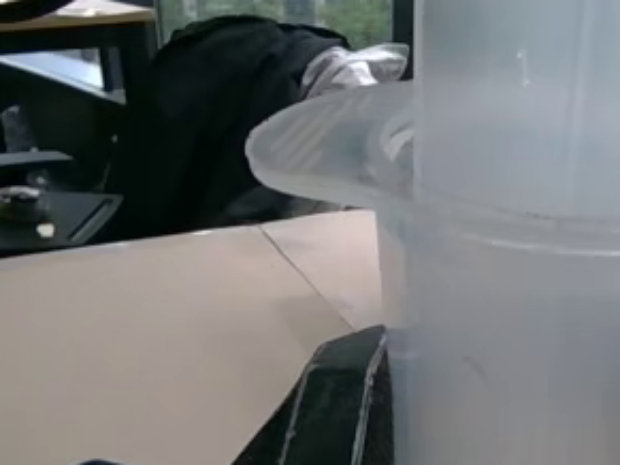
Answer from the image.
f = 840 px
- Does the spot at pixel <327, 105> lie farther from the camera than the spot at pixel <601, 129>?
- yes
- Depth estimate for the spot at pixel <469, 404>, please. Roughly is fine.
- 3 inches
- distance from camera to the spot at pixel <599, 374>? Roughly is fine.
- 3 inches
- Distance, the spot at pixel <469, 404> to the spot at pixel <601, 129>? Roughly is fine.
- 1 inch
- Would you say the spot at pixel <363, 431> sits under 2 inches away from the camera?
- no
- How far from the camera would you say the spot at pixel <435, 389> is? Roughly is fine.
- 3 inches
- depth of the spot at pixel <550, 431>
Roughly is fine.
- 3 inches
